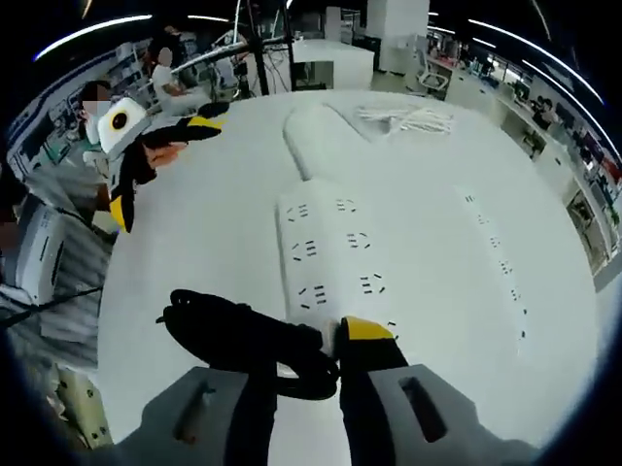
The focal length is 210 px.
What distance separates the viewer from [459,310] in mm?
169

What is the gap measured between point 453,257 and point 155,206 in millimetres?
452

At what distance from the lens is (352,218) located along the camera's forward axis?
21.2 cm

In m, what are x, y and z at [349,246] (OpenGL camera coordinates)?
(0.037, -0.012, -0.188)

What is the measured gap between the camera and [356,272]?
173 mm

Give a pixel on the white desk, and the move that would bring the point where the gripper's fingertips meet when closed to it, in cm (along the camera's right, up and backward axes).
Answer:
(194,252), offset (-15.5, 3.0, -10.2)

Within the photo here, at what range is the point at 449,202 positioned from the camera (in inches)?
9.88

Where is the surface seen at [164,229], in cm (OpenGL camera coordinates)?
(-21.5, 0.5, -25.2)

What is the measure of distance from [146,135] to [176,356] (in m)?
0.293

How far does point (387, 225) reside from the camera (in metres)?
0.234

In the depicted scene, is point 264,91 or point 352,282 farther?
point 264,91

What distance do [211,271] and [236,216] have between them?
8.1 cm

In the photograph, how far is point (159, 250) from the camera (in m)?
0.232

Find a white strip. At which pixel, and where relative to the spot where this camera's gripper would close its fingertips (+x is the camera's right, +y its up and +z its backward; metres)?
(330,257), offset (0.008, 0.033, -0.054)

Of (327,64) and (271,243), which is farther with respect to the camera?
(327,64)

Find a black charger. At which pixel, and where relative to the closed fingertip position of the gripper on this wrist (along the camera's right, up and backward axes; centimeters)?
(244, 340), offset (-4.1, 0.6, 4.6)

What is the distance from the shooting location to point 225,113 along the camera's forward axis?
1.512 ft

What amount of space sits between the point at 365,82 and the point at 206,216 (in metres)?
2.088

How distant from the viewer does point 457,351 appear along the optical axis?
144 mm

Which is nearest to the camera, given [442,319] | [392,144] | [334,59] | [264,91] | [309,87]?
[442,319]
